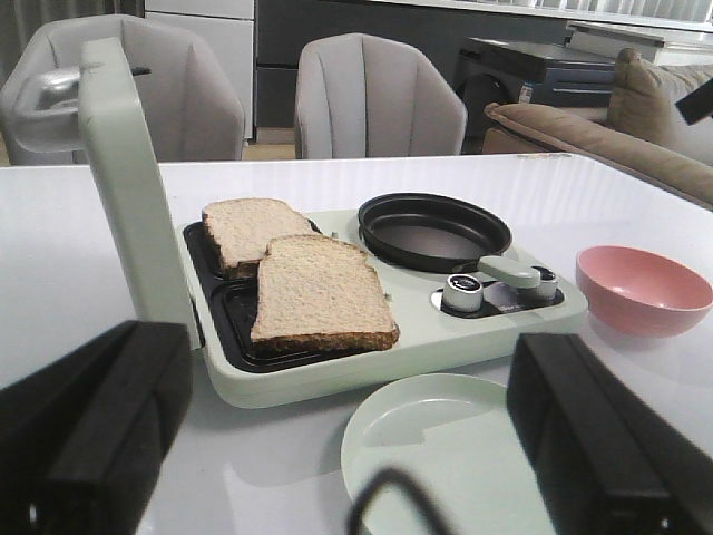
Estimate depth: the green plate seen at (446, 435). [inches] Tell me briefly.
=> It's about 16.2 inches away.
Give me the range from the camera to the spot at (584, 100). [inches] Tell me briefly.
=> The depth is 84.2 inches.
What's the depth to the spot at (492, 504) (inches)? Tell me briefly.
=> Roughly 14.4 inches.
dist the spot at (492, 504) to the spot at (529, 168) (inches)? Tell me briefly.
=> Roughly 31.9 inches.
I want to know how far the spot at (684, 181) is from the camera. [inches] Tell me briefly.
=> Looks like 54.1 inches.
